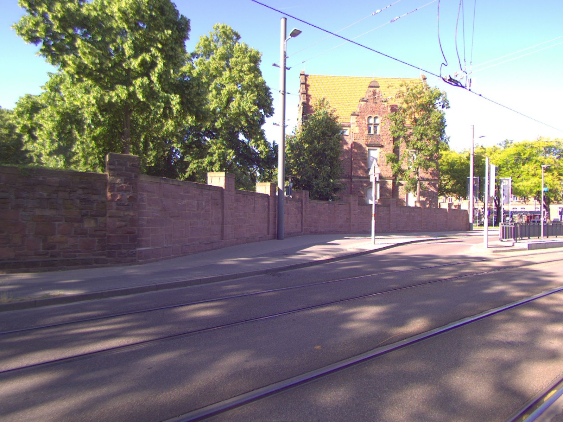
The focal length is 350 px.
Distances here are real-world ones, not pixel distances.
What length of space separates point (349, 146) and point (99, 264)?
3870 cm

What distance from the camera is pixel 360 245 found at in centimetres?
1473

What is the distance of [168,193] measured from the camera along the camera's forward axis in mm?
10279

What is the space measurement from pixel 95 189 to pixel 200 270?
10.8 feet

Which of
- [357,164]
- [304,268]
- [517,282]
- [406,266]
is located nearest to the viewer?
[517,282]

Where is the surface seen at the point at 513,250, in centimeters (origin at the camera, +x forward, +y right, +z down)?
(1523, 1027, 166)

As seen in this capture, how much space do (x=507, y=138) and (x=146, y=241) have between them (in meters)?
62.4

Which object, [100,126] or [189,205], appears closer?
[189,205]

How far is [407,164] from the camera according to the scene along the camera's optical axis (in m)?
44.5

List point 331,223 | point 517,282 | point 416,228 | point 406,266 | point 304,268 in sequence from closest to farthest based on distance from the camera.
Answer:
point 517,282 < point 304,268 < point 406,266 < point 331,223 < point 416,228

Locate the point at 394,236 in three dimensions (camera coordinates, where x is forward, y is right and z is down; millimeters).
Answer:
(20657, 6752, 1453)

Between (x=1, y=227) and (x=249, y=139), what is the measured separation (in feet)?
83.8

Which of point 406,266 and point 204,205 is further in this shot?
point 204,205

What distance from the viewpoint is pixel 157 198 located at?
32.2 feet

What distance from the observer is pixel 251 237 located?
15020 millimetres

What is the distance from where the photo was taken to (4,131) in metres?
59.0

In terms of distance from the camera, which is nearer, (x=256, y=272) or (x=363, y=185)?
(x=256, y=272)

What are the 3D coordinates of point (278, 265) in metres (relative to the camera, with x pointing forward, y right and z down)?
(9.55, -0.07, 1.44)

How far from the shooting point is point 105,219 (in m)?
8.74

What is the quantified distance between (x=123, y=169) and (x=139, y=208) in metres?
1.06

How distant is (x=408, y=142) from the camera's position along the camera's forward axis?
38.8 meters

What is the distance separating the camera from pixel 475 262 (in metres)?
11.3

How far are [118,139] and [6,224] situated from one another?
1395 centimetres
